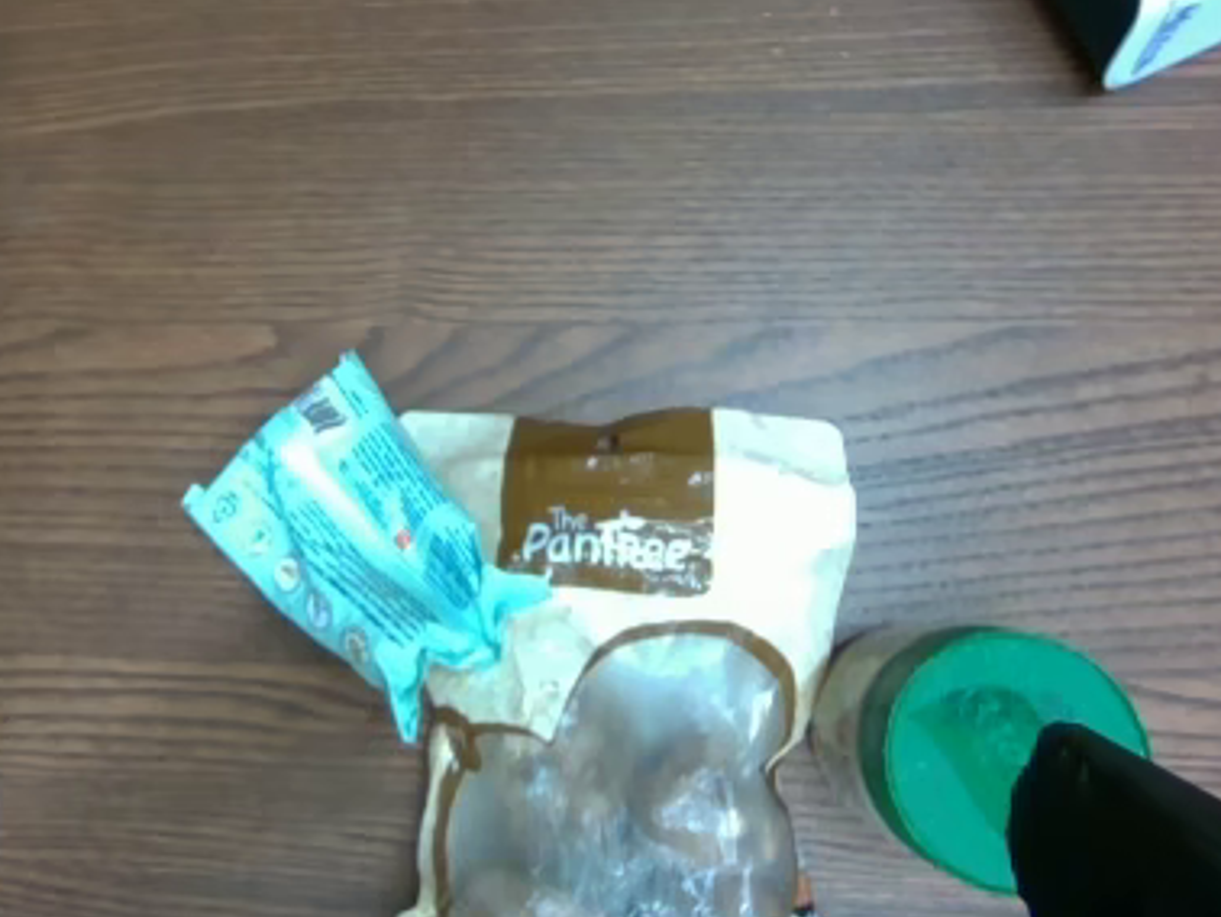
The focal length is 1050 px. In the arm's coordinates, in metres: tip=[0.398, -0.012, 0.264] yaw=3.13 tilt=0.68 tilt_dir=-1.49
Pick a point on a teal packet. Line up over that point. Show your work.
Teal packet: at (327, 515)
Going straight down, the gripper lands at: (525, 683)
Offset right in the image ≈ -0.063 m
Offset up in the image ≈ 0.051 m
Image right, in the arm's axes = (cos(yaw), sin(yaw)) = (cos(3.13), sin(3.13)) = (-1.000, 0.012)
Image up, in the arm's axes = (-sin(yaw), cos(yaw)) = (-0.012, -1.000)
Move = offset right × image right + offset up × image up = -0.063 × (-1.000, 0.012) + 0.051 × (-0.012, -1.000) = (0.062, -0.052) m
New position = tip + move = (0.398, -0.012) + (0.062, -0.052) = (0.460, -0.064) m
Length of the move = √(0.062² + (-0.052)²) = 0.081 m
Lined up before the move (within 0.02 m)? 0.081 ≥ 0.02, so no
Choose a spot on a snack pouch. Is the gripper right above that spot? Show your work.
Snack pouch: at (608, 854)
Going straight down, the gripper lands at: (525, 683)
Offset right in the image ≈ 0.025 m
Offset up in the image ≈ -0.050 m
Image right, in the arm's axes = (cos(yaw), sin(yaw)) = (cos(3.13), sin(3.13)) = (-1.000, 0.012)
Image up, in the arm's axes = (-sin(yaw), cos(yaw)) = (-0.012, -1.000)
Move = offset right × image right + offset up × image up = 0.025 × (-1.000, 0.012) + (-0.050) × (-0.012, -1.000) = (-0.024, 0.050) m
New position = tip + move = (0.398, -0.012) + (-0.024, 0.050) = (0.374, 0.038) m
Length of the move = √((-0.024)² + 0.050²) = 0.055 m
Lined up (within 0.02 m)? 0.055 ≥ 0.02, so no
